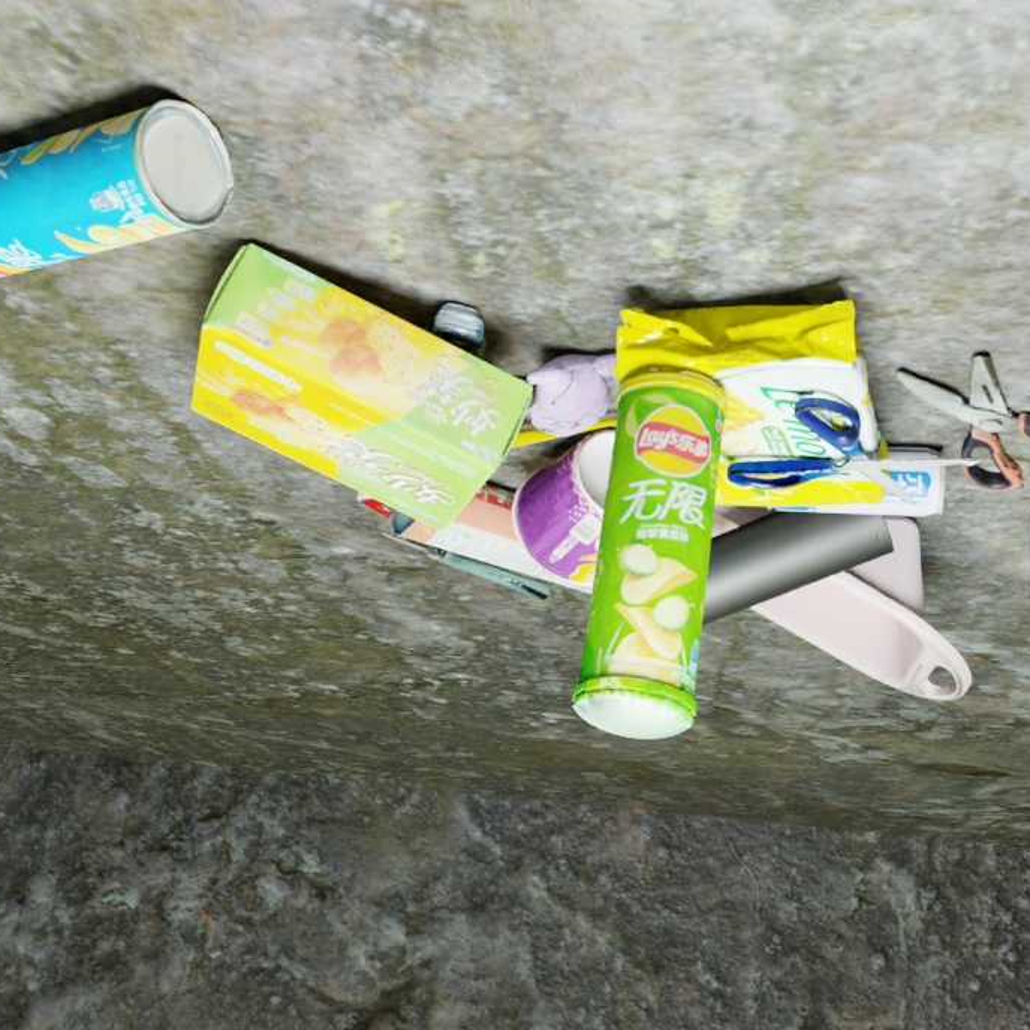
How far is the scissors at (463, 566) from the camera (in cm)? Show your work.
Edge pixels: (389, 535), (552, 588)
Physical size across the line of sight ≈ 16.4 cm
Size in the image = √((552 − 389)² + (588 − 535)²) = 171 px
Focal length ≈ 1370 px
Depth = focal length × physical size / size in the image = 1370 × 16.4 / 171 = 131.4 cm
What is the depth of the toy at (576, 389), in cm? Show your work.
Edge pixels: (527, 380), (616, 380)
Physical size across the line of sight ≈ 6.4 cm
Size in the image = 616 − 527 = 89 px
Depth = focal length × physical size / size in the image = 1370 × 6.4 / 89 = 98.5 cm
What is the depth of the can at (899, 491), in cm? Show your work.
Edge pixels: (775, 507), (934, 515)
Physical size across the line of sight ≈ 12.4 cm
Size in the image = √((934 − 775)² + (515 − 507)²) = 159 px
Depth = focal length × physical size / size in the image = 1370 × 12.4 / 159 = 106.8 cm
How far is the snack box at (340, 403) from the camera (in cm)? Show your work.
Edge pixels: (204, 313), (503, 461)
Physical size across the line of sight ≈ 22.8 cm
Size in the image = √((503 − 204)² + (461 − 313)²) = 334 px
Depth = focal length × physical size / size in the image = 1370 × 22.8 / 334 = 93.5 cm
